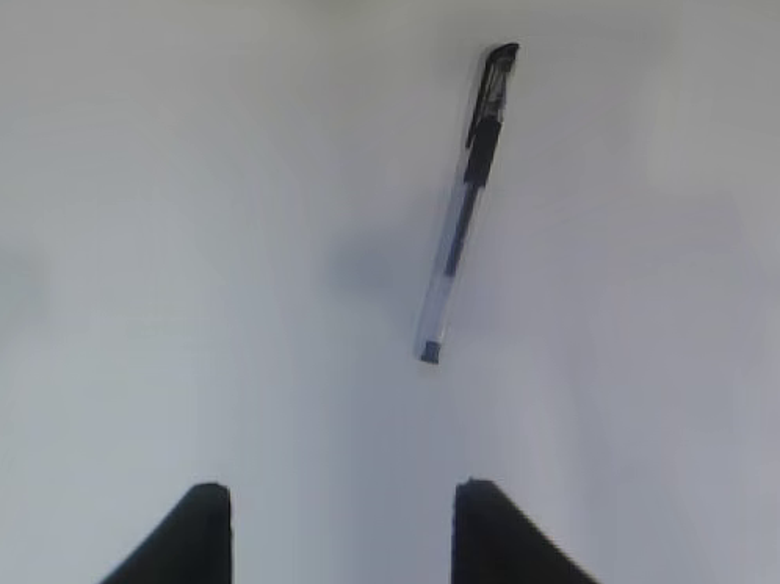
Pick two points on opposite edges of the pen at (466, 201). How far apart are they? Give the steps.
Real size: about 14.9 cm
Edges: (426, 362), (506, 44)
Size in the image = sqrt((506 - 426)^2 + (362 - 44)^2) = 328 px
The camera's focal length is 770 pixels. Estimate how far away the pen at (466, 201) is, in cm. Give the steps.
Depth = focal length * real size / size in the image = 770 * 14.9 / 328 = 35.0 cm
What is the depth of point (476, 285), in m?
0.343
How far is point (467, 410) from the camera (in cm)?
33.6
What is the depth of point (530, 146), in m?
0.355
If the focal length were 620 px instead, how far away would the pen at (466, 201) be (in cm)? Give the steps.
Depth = focal length * real size / size in the image = 620 * 14.9 / 328 = 28.2 cm
